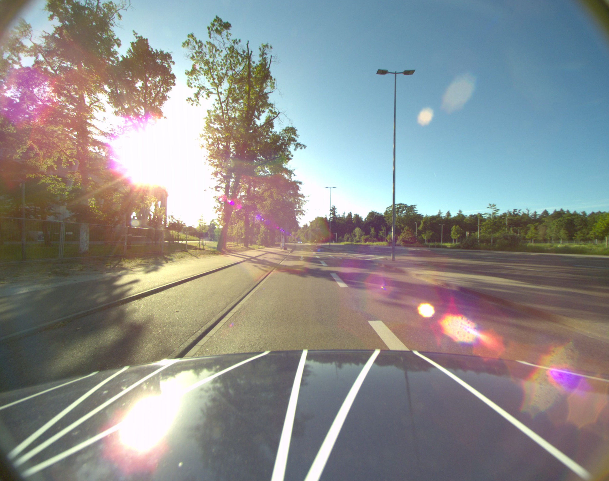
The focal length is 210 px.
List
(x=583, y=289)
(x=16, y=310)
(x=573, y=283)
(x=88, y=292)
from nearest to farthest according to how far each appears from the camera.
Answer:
1. (x=16, y=310)
2. (x=88, y=292)
3. (x=583, y=289)
4. (x=573, y=283)

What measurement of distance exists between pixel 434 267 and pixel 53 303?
589 inches

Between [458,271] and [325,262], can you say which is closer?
[458,271]

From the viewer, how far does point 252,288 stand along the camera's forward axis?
766 centimetres

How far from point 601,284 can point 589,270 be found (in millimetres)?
4169

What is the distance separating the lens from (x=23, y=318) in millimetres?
4049

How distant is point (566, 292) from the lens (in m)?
6.23

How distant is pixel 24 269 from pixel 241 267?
343 inches

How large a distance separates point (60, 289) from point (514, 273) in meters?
16.8

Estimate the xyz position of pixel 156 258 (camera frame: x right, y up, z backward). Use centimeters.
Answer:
(-1024, -105, -1466)

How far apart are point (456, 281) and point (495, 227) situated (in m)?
29.5

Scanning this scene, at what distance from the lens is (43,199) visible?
19.6 m

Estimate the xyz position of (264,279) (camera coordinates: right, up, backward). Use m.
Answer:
(-1.82, -1.60, -9.48)

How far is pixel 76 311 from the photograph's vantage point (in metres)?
4.54

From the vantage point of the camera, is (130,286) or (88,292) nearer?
(88,292)

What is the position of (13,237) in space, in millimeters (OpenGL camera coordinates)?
(-42570, 734, -31159)

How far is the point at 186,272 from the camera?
378 inches

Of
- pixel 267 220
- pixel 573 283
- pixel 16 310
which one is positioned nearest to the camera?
pixel 16 310

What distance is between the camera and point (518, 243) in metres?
25.9

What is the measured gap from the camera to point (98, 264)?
1079 cm

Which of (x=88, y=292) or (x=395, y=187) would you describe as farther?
(x=395, y=187)

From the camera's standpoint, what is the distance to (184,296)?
6271 millimetres

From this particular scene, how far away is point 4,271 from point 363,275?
1415 cm
